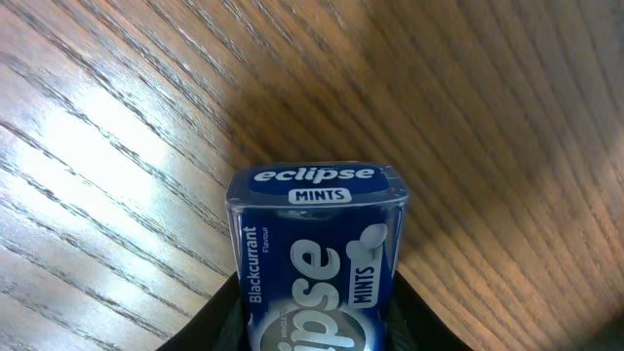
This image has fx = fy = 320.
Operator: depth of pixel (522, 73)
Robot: approximately 8.5 centimetres
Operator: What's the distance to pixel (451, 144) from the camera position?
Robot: approximately 9.1 centimetres
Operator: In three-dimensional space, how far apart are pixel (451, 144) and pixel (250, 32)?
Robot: approximately 6.2 centimetres
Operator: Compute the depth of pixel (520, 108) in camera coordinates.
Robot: approximately 8.9 centimetres
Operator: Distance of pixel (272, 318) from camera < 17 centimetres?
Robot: yes
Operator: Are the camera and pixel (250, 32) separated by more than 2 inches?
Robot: yes
